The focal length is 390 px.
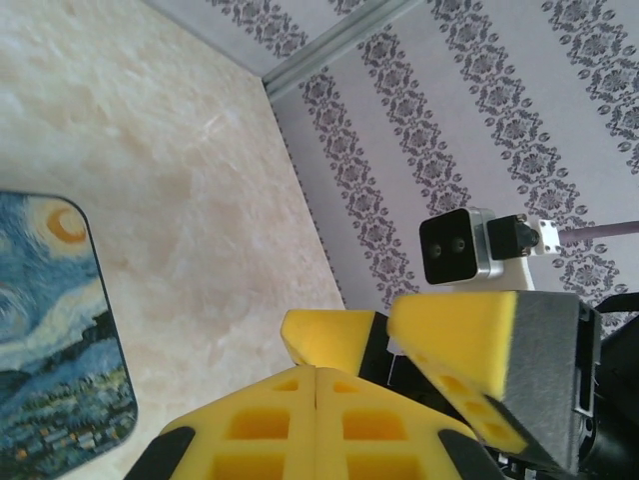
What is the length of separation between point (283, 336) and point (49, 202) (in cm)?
13.9

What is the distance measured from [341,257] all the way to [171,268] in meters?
0.41

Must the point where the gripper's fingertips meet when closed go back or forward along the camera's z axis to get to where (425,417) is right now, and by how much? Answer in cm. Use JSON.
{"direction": "back", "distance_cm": 2.6}

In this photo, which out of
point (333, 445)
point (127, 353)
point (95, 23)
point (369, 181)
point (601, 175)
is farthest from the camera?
point (369, 181)

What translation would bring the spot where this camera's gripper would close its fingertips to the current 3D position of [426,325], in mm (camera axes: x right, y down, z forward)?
(36, -8, 34)

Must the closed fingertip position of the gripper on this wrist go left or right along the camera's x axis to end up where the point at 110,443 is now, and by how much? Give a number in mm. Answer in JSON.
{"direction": "left", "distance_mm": 93}

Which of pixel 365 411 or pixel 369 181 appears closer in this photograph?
pixel 365 411

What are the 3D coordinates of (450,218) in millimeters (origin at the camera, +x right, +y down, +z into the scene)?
(82, -15, 232)

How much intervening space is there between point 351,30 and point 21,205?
2.204 ft

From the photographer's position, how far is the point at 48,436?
0.16 m

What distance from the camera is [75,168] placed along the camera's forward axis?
30.8cm

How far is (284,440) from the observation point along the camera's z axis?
2.39 inches

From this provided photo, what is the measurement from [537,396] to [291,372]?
0.08m

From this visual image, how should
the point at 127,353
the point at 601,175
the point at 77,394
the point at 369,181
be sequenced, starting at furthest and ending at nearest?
the point at 369,181, the point at 601,175, the point at 127,353, the point at 77,394

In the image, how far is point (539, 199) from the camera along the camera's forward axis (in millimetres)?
584

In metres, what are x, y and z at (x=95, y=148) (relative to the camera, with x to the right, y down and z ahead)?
(-0.186, -0.081, 0.332)

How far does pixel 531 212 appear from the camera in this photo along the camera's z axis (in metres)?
0.59

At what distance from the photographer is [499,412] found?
0.12 meters

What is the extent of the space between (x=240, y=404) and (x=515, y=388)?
0.09 meters

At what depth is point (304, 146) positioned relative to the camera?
2.526 ft

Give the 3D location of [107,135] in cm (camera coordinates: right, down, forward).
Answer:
(-18.4, -9.6, 34.9)

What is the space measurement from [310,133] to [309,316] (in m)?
0.60

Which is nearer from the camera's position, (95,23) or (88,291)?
(88,291)

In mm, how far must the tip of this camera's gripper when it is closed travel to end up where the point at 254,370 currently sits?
317

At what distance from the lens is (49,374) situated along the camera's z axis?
0.548 feet

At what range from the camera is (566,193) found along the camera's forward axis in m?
0.57

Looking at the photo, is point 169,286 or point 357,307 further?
point 357,307
